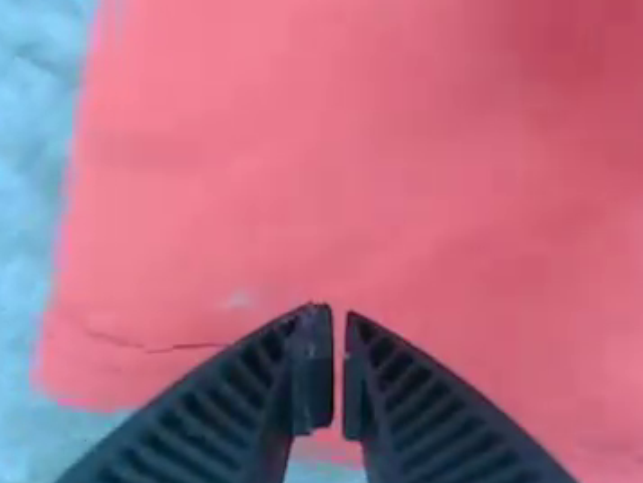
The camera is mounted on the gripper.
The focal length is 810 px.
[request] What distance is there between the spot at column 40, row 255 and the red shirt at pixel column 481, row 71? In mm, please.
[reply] 144 mm
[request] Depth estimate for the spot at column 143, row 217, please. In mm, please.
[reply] 177 mm
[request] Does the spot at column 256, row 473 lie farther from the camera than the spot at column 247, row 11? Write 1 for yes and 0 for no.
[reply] 0
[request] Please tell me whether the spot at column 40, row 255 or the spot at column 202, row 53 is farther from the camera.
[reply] the spot at column 40, row 255
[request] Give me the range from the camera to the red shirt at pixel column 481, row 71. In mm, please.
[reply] 170 mm
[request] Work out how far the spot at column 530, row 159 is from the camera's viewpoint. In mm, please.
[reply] 176 mm
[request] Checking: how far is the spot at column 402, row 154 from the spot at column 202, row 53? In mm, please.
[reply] 47 mm
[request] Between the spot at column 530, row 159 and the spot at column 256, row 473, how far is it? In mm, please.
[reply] 102 mm
